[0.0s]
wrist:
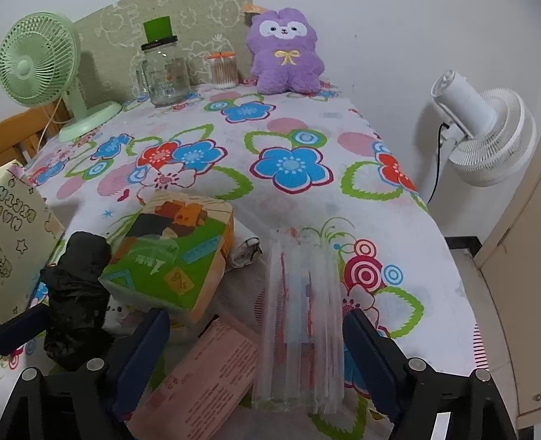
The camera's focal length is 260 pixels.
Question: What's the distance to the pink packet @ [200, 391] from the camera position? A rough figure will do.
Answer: 10 centimetres

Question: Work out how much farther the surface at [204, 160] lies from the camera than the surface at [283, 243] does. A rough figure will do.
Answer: 9 centimetres

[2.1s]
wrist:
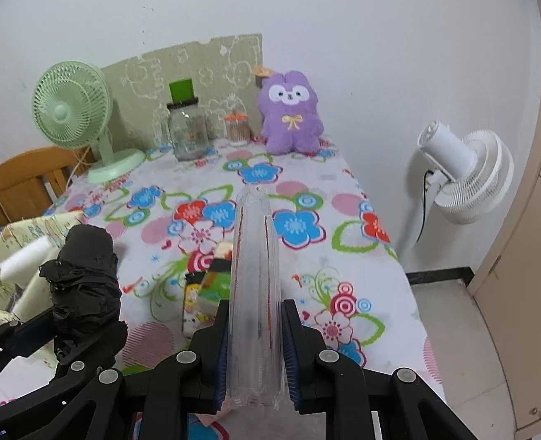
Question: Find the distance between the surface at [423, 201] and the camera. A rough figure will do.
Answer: 62 centimetres

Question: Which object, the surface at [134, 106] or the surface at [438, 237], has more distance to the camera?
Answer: The surface at [438, 237]

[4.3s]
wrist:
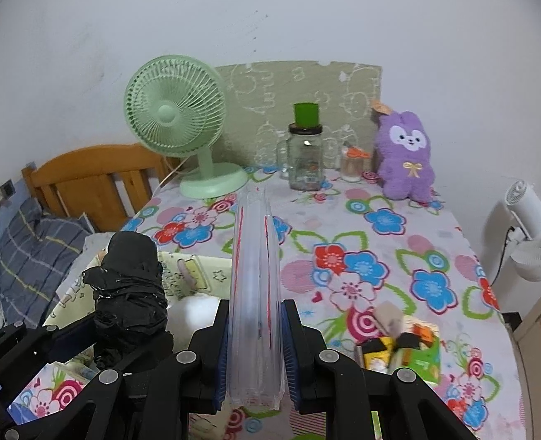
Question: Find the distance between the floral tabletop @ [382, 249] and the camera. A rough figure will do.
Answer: 39 centimetres

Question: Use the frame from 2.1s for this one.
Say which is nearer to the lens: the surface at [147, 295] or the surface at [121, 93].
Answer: The surface at [147, 295]

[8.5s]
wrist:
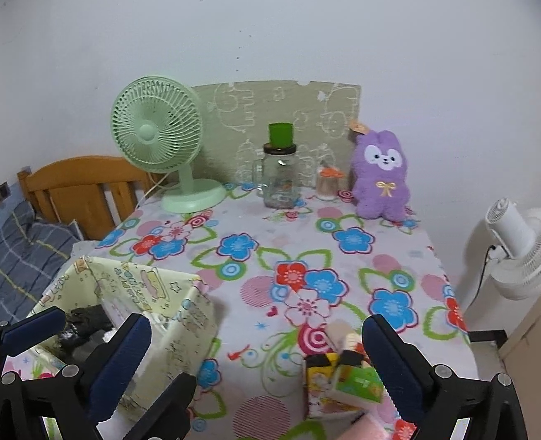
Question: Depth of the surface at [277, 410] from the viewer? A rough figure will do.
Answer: 21 centimetres

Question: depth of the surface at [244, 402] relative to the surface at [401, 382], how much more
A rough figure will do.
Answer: 15 centimetres

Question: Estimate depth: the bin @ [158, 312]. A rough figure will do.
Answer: 29 centimetres

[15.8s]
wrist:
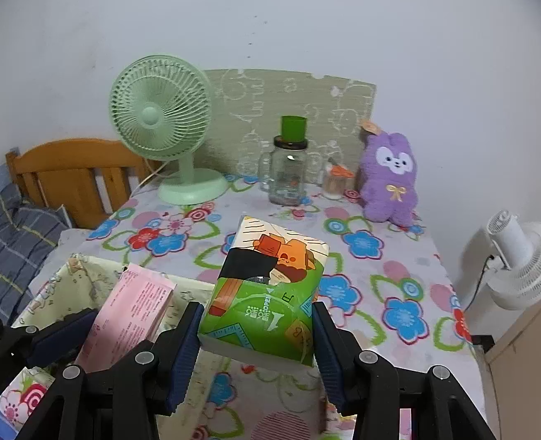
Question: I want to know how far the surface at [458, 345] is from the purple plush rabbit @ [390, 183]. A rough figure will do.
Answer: 35 centimetres

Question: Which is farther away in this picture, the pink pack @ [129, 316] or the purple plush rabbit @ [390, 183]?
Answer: The purple plush rabbit

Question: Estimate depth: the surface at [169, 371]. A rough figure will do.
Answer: 7 centimetres

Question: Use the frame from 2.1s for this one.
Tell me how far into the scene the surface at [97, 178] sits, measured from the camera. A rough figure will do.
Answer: 53 centimetres

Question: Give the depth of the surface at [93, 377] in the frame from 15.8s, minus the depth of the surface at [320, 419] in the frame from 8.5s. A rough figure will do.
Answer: -14 centimetres

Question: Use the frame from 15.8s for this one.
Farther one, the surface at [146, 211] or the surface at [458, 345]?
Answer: The surface at [146, 211]

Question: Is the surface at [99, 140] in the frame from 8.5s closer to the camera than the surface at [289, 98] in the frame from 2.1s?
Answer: No

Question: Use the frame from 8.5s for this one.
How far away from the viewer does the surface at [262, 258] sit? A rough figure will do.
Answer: 43 centimetres

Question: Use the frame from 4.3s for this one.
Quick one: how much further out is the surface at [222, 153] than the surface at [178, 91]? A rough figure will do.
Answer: 31 centimetres

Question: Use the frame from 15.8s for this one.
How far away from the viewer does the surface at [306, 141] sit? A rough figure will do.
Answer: 50 centimetres

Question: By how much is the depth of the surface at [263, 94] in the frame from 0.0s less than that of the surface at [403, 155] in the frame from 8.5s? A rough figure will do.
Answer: 10 centimetres

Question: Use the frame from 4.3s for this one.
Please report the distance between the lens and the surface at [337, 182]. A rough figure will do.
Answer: 59 centimetres

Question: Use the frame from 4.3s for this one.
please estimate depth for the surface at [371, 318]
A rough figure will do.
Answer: 28 centimetres

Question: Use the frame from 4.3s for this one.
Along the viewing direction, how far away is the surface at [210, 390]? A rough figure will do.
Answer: 6 centimetres

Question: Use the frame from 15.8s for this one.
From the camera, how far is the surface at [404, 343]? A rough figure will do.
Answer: 28 centimetres

